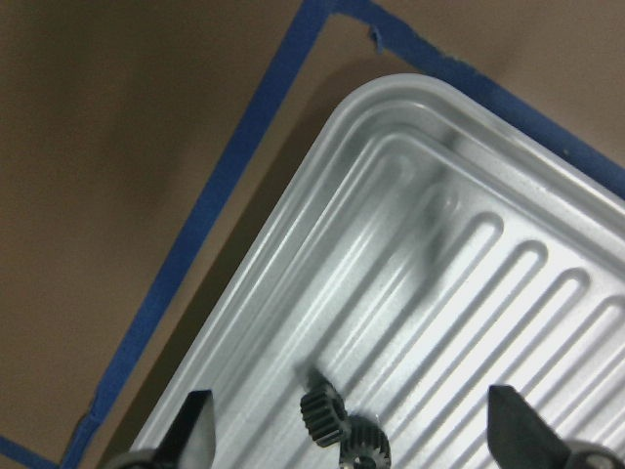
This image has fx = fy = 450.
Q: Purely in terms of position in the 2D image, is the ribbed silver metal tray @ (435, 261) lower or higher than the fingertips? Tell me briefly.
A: The ribbed silver metal tray @ (435, 261) is higher in the 2D image.
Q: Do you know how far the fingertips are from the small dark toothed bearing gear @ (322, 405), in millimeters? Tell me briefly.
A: About 22 mm.
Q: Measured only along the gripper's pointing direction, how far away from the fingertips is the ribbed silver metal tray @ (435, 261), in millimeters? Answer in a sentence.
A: It's 17 mm.
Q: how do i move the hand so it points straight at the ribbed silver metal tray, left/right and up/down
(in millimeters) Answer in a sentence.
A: Translate 34 mm to the right and 46 mm up.
